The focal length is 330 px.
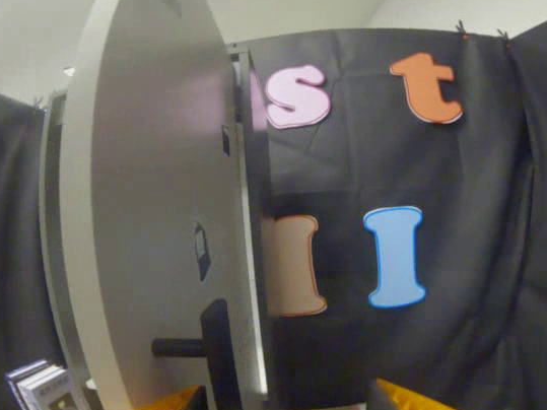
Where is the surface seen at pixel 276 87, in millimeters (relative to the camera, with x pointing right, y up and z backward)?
(5, 369, -859)

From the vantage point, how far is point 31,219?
0.98 m

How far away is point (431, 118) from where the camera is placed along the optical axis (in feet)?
2.54

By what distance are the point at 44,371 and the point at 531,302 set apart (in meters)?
1.29

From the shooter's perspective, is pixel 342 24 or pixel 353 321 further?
pixel 342 24

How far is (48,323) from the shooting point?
90.9cm

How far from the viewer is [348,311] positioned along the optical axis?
800 millimetres

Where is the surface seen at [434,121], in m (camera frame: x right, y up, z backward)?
(0.410, 0.267, -0.773)

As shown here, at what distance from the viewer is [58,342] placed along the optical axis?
909 mm

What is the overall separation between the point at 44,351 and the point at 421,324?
1228 millimetres

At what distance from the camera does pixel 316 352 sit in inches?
31.71

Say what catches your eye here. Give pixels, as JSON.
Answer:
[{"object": "cabinet door", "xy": [147, 216]}]

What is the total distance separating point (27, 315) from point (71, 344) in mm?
644

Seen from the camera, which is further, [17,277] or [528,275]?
[17,277]

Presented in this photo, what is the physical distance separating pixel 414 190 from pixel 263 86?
507 mm

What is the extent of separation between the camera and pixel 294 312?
31.56 inches

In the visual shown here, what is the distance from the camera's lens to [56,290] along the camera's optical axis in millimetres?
459

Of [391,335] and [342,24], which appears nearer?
[391,335]
